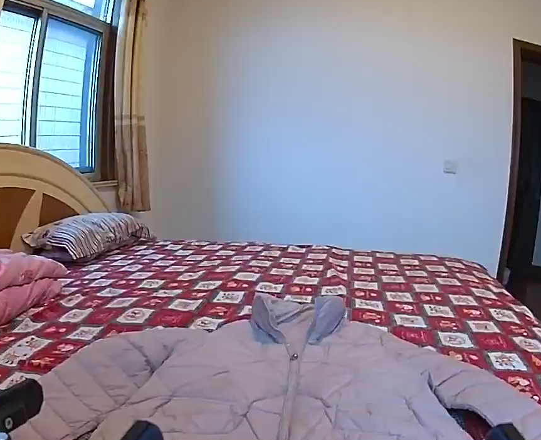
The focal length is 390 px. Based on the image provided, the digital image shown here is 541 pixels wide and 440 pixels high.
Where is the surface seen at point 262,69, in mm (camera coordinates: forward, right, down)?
(2493, -75, -1030)

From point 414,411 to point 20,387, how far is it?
44.9 cm

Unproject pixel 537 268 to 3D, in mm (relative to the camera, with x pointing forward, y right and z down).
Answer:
(3615, 3023, 394)

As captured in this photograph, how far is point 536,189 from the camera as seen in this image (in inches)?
140.08

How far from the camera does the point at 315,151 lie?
8.240 feet

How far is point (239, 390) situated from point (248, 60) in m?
2.412

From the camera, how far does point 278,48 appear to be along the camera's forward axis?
2459mm

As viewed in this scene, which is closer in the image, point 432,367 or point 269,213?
point 432,367

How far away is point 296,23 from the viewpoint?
241.5cm

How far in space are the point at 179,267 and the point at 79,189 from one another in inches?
35.26

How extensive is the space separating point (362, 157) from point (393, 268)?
1.257m

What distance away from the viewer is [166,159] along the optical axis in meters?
2.657

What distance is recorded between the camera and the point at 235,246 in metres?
1.736

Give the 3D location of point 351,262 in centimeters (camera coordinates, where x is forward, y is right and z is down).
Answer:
(146.3, 31.5, 16.2)

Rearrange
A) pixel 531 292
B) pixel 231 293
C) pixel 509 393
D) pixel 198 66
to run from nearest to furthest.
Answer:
pixel 509 393 < pixel 231 293 < pixel 198 66 < pixel 531 292

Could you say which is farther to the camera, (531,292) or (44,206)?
(531,292)

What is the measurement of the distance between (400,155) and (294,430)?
2268mm

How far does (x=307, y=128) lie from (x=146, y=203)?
1.129 meters

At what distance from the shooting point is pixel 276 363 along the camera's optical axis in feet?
2.013

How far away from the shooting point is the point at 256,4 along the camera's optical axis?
243.7 cm

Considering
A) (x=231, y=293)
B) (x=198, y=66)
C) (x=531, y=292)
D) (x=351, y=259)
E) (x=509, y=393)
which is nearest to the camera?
(x=509, y=393)

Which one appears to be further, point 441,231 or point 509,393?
point 441,231

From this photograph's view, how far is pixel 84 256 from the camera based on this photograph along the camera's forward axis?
1449mm
